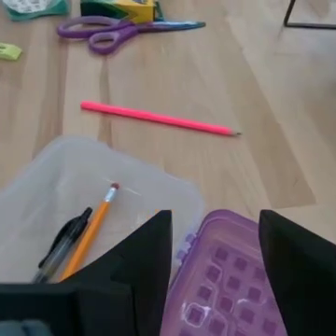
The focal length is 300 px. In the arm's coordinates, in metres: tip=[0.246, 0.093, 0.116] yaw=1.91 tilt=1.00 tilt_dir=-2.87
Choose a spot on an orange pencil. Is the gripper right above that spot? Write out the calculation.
Orange pencil: at (89, 236)
Spot straight below the gripper: (181, 301)
Gap right in the picture ≈ -0.071 m
Gap up in the picture ≈ 0.043 m
Picture right, in the arm's axes = (cos(yaw), sin(yaw)) = (cos(1.91), sin(1.91)) = (-0.333, 0.943)
Picture up, in the arm's axes = (-sin(yaw), cos(yaw)) = (-0.943, -0.333)
Move = gap right * picture right + gap up * picture up = -0.071 * (-0.333, 0.943) + 0.043 * (-0.943, -0.333) = (-0.017, -0.081) m
Target = tip + move = (0.246, 0.093) + (-0.017, -0.081) = (0.229, 0.012) m
Distance to move = sqrt((-0.017)^2 + (-0.081)^2) = 0.083 m
Lined up (within 0.02 m)? 0.083 >= 0.02, so no
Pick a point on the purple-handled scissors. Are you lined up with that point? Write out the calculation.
Purple-handled scissors: at (120, 30)
Spot straight below the gripper: (181, 301)
Gap right in the picture ≈ -0.087 m
Gap up in the picture ≈ 0.334 m
Picture right, in the arm's axes = (cos(yaw), sin(yaw)) = (cos(1.91), sin(1.91)) = (-0.333, 0.943)
Picture up, in the arm's axes = (-sin(yaw), cos(yaw)) = (-0.943, -0.333)
Move = gap right * picture right + gap up * picture up = -0.087 * (-0.333, 0.943) + 0.334 * (-0.943, -0.333) = (-0.286, -0.193) m
Target = tip + move = (0.246, 0.093) + (-0.286, -0.193) = (-0.040, -0.100) m
Distance to move = sqrt((-0.286)^2 + (-0.193)^2) = 0.345 m
Lined up (within 0.02 m)? 0.345 >= 0.02, so no
